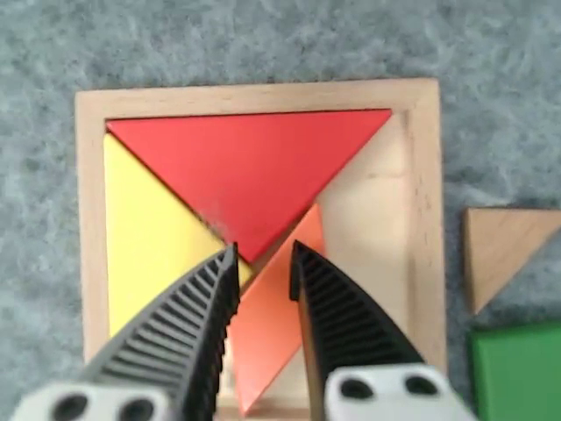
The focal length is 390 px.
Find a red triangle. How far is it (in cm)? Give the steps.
Position in the image: (250, 171)
Edge pixels: (248, 115), (254, 259)
Size in the image = sqrt((254 - 248)^2 + (259 - 115)^2) = 144 px
Real size ≈ 4.8 cm
Depth = focal length * real size / size in the image = 390 * 4.8 / 144 = 13.0 cm
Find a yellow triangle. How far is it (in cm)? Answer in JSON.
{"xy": [150, 241], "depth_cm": 13.4}
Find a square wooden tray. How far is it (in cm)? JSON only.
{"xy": [264, 96], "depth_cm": 13.5}
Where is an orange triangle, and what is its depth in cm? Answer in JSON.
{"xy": [273, 325], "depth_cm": 13.1}
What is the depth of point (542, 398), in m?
0.127
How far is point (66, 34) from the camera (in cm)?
14.6
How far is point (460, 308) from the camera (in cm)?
13.9
